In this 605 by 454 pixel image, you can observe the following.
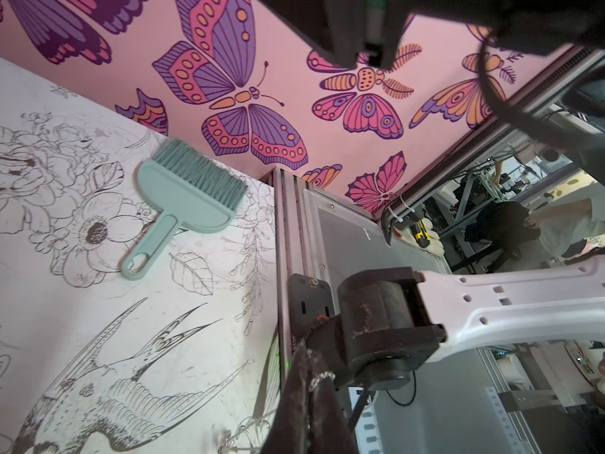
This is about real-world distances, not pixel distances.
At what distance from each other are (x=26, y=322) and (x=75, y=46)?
0.309 m

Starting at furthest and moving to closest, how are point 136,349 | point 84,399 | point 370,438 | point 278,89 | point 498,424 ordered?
point 498,424 > point 278,89 > point 370,438 > point 136,349 > point 84,399

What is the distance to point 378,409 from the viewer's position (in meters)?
0.322

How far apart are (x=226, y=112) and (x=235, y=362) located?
322 mm

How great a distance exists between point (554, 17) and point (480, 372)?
623 millimetres

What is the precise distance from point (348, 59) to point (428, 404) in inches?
17.71

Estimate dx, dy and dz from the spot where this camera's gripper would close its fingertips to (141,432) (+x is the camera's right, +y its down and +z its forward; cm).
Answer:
(-12.0, 9.2, 9.5)

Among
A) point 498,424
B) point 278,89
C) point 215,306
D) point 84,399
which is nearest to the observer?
point 84,399

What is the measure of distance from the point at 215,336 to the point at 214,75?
31.2 cm

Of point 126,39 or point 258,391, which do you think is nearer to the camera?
point 258,391

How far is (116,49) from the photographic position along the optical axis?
32.0 cm

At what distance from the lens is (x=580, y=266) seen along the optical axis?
22.1cm

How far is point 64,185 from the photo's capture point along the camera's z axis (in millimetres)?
249

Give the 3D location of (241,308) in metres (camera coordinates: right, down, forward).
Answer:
(-0.068, 0.085, 0.289)

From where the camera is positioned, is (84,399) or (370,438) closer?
(84,399)

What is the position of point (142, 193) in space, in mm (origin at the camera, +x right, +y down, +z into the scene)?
(-177, -35, 287)

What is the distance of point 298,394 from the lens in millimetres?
73

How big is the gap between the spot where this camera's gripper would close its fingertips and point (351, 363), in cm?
12.0

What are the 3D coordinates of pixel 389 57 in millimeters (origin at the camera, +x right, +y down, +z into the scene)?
(36, -66, 104)

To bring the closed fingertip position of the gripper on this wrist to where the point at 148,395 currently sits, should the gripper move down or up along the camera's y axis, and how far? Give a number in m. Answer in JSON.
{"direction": "down", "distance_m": 0.075}

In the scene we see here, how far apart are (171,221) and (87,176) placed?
0.089 metres

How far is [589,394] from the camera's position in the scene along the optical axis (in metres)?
0.573

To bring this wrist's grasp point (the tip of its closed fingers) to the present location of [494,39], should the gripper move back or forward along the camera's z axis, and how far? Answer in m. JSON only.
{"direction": "back", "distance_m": 0.018}

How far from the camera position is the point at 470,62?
363 mm

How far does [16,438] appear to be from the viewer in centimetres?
15.9

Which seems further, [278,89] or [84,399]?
[278,89]

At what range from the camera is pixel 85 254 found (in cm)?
22.9
